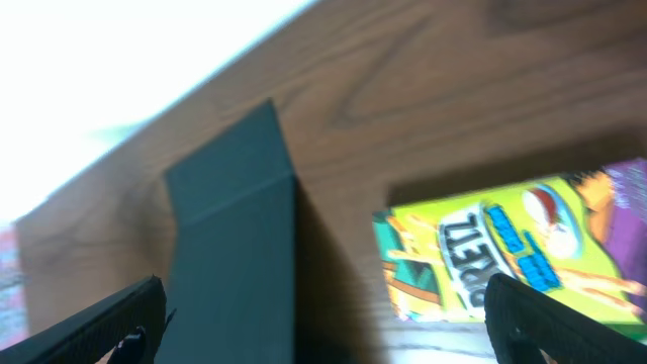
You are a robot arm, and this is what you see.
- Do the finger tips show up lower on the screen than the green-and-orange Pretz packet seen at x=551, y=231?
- Yes.
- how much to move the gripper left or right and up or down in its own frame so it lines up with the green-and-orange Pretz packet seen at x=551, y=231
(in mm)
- Move the gripper 124 mm right and 26 mm down.
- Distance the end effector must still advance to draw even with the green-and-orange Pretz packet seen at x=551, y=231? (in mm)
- 77 mm from the fingertips.
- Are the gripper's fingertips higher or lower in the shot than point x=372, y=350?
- In the shot, the gripper's fingertips appear higher than point x=372, y=350.
